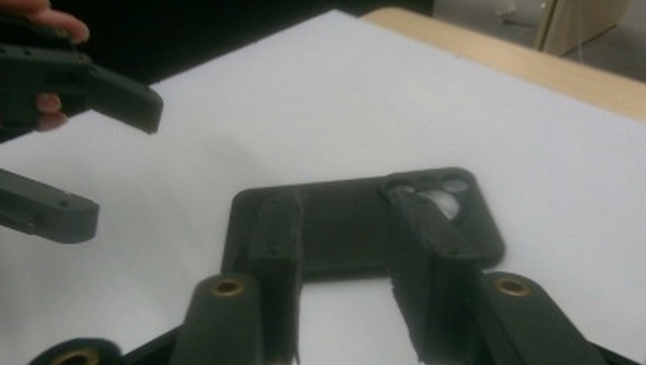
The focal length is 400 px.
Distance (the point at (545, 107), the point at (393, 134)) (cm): 12.9
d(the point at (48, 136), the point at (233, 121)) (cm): 18.2
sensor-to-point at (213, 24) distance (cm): 109.1
